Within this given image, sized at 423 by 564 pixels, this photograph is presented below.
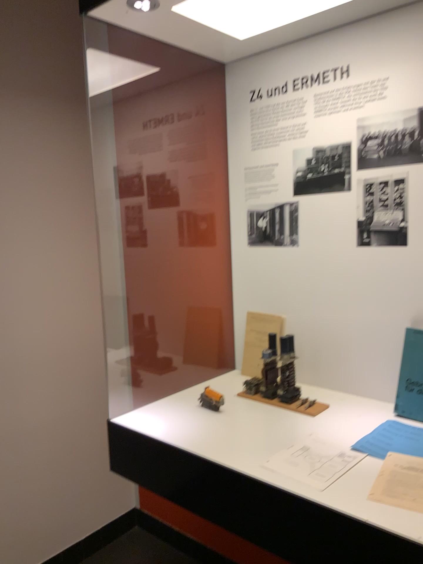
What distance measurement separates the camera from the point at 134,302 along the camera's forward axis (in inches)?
84.5

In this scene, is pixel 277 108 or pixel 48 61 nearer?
pixel 277 108

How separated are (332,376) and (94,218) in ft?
4.01

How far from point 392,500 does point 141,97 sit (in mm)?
1732

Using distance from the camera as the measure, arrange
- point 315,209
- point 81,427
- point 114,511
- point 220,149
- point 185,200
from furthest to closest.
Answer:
point 114,511
point 81,427
point 185,200
point 220,149
point 315,209

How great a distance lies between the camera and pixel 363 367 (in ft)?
4.60

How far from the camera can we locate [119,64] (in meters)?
2.04

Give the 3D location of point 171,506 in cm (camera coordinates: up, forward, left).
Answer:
(-106, 216, 18)

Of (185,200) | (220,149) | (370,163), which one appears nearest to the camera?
(370,163)

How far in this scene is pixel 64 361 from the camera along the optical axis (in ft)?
6.54

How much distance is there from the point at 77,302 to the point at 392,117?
1.41 metres

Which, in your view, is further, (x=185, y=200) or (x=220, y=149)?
(x=185, y=200)

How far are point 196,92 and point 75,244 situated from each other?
31.5 inches

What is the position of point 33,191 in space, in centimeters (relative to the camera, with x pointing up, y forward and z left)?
(33, 185, 69)

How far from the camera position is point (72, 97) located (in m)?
1.98

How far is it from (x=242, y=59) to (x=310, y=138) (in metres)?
0.38

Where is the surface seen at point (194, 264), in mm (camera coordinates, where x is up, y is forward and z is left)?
(46, 1887, 67)

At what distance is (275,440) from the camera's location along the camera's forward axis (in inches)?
45.4

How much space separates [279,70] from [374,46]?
305 millimetres

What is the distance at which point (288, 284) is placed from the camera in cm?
155

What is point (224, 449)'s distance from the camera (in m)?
1.13

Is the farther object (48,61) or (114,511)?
(114,511)

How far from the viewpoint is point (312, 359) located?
4.98 feet
